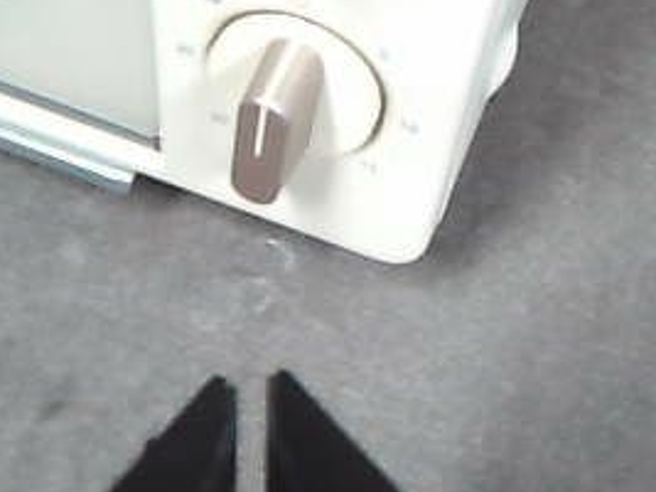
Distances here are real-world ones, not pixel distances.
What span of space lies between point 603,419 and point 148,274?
0.373 feet

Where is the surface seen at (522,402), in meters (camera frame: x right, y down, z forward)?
(0.045, 0.036, 0.269)

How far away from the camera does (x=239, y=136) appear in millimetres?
200

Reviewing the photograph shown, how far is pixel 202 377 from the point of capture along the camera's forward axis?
26.4 cm

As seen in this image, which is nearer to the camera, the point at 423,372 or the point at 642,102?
the point at 423,372

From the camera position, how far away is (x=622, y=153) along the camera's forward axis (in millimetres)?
311

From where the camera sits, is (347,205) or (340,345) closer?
(347,205)

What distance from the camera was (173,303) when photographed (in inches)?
10.79

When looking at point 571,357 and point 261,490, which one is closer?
point 261,490

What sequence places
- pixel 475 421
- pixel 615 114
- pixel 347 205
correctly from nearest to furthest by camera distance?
pixel 347 205, pixel 475 421, pixel 615 114

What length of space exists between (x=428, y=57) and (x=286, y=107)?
0.026 meters

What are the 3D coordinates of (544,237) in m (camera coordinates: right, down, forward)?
(0.056, -0.003, 0.294)

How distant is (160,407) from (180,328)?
2.1 centimetres

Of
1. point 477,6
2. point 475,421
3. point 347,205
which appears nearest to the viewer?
point 477,6

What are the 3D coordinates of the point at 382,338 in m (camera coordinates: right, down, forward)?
(0.013, 0.022, 0.275)

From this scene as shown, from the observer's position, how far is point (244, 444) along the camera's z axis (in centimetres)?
25.7

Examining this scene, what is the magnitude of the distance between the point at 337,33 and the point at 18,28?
81mm

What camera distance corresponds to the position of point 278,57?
197 mm

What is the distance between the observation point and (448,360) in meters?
0.273

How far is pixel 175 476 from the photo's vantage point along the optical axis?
9.7 cm

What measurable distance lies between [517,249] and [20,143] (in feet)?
0.424

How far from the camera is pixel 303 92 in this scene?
19.7cm

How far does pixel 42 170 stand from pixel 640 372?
159mm
